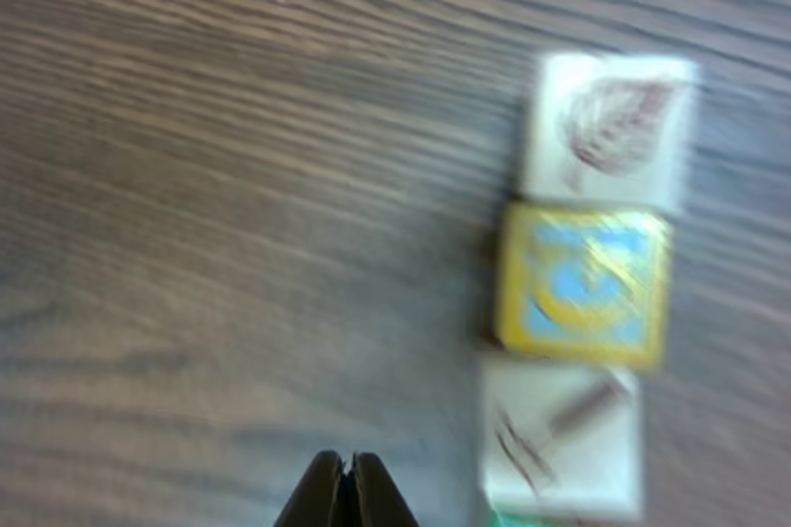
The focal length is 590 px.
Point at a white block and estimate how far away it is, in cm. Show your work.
Position in the image: (612, 116)
Edges: (530, 123), (691, 137)
Apparent size = √((691 − 530)² + (137 − 123)²) = 162 px
True size ≈ 3.0 cm
Depth = focal length × true size / apparent size = 590 × 3.0 / 162 = 10.9 cm
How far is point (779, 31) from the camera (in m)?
0.13
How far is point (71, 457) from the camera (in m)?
0.18
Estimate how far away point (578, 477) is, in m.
0.12
